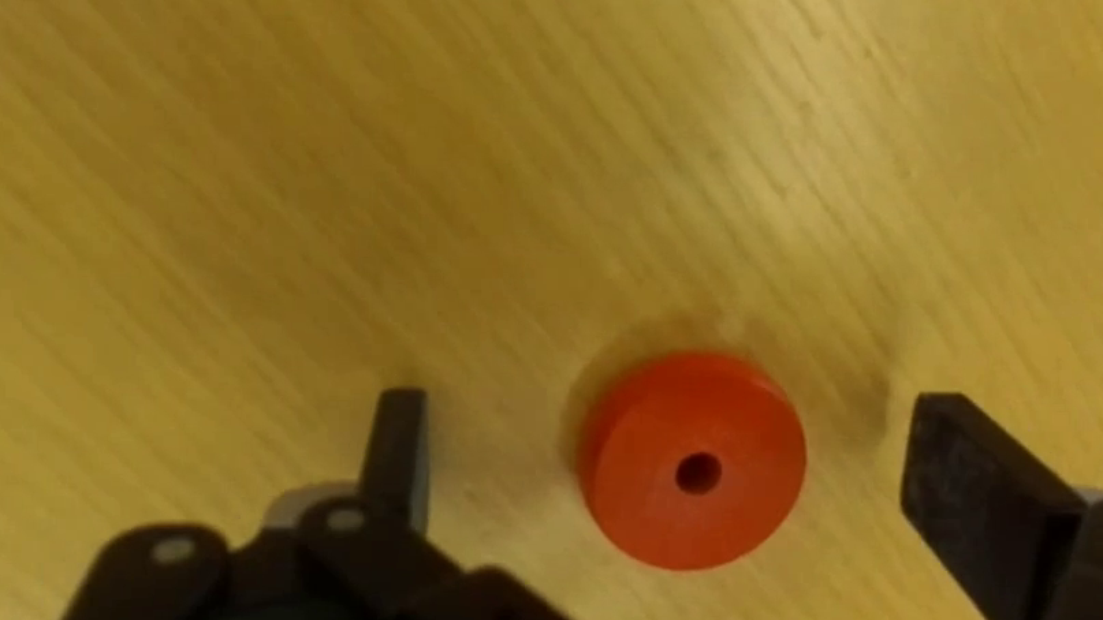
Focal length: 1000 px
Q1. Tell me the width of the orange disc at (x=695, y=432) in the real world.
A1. 3.7cm wide.

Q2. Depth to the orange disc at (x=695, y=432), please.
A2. The depth is 16.0cm.

